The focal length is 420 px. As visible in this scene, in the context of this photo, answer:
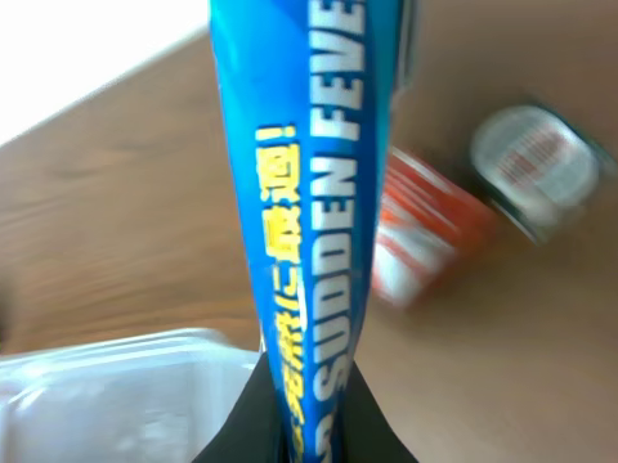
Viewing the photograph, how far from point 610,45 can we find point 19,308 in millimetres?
588

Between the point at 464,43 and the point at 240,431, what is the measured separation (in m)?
0.351

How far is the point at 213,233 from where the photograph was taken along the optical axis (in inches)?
14.73

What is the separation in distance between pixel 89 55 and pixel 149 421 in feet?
1.318

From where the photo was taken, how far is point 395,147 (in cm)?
32.8

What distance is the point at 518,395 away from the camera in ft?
0.801

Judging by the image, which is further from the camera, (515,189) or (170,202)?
(170,202)

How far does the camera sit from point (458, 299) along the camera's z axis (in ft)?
0.898

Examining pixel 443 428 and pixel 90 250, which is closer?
pixel 443 428

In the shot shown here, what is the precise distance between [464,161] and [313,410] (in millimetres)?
275

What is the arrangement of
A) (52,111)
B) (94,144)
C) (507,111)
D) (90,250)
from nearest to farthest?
(507,111) → (90,250) → (94,144) → (52,111)

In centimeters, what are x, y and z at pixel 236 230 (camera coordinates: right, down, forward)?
(-6.3, -0.1, 36.4)

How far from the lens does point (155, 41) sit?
0.476m

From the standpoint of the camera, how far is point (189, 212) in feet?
1.289

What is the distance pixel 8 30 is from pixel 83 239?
0.232 metres

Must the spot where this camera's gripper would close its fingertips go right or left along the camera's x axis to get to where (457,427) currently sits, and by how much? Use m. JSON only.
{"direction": "right", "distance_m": 0.091}

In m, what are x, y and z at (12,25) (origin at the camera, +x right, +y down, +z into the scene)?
(-0.307, -0.214, 0.426)

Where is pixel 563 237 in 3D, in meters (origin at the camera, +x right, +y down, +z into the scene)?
(0.159, 0.004, 0.260)

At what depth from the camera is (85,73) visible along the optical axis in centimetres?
49.7

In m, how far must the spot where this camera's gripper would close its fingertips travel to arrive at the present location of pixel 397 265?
0.175

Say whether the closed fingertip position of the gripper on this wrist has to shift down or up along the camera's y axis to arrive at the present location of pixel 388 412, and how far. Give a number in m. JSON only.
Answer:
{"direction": "down", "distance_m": 0.083}

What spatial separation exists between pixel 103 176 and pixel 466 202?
1.269 feet

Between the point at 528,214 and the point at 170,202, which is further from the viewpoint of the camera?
the point at 170,202

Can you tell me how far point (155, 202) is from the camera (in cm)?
41.6

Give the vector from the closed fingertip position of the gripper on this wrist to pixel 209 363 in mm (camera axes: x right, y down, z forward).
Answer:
(-79, 71, 240)

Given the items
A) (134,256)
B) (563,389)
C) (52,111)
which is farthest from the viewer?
(52,111)

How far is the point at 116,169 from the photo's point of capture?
17.95 inches
